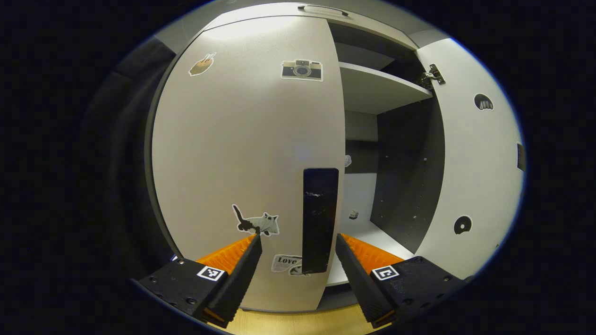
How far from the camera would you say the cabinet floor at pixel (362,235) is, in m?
0.396 m from the camera.
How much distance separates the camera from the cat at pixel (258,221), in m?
Roughly 0.154 m from the viewpoint.
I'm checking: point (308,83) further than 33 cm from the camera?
No
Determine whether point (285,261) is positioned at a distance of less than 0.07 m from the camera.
No
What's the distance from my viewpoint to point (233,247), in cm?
Maybe 10.5 cm.
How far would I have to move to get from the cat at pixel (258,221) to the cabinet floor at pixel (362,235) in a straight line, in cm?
Estimated: 38.6 cm.
